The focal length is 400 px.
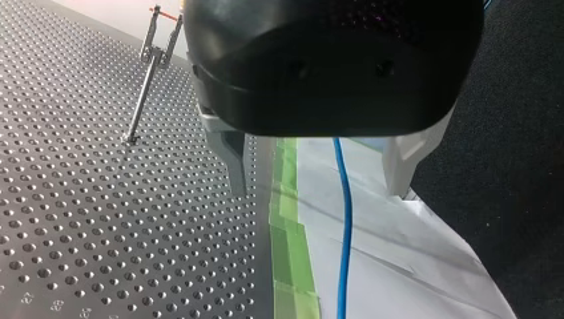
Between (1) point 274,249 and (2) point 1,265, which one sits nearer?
(2) point 1,265

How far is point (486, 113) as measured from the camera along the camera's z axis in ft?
2.500

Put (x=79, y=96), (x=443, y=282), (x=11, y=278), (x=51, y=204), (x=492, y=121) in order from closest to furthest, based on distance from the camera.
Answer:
(x=11, y=278) < (x=51, y=204) < (x=79, y=96) < (x=443, y=282) < (x=492, y=121)

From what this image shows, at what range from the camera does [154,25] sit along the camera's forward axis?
0.447m

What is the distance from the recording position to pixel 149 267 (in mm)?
359

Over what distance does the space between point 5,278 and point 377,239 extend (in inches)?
18.15

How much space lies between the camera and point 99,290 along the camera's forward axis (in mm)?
322

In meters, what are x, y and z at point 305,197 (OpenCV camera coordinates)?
(0.028, 0.038, 0.605)

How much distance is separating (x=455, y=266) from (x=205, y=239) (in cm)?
43.1

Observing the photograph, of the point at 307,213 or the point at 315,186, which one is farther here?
the point at 315,186

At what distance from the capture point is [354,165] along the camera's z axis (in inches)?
32.34

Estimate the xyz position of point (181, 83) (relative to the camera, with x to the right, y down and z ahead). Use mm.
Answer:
(-194, -165, 747)

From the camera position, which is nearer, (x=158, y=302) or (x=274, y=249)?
(x=158, y=302)

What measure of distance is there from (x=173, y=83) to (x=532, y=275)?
2.244 ft

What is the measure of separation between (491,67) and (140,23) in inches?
28.96

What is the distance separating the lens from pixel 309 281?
1.459ft

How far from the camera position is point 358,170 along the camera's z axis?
0.810 meters

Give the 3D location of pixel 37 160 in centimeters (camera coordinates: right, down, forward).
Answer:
(-24.9, -1.2, 40.7)

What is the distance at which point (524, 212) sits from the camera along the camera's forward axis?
0.678 m

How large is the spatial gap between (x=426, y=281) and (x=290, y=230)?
0.216 m

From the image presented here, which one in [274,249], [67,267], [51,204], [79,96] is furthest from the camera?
[79,96]

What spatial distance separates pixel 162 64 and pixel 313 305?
317mm

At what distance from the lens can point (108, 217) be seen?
1.271 ft
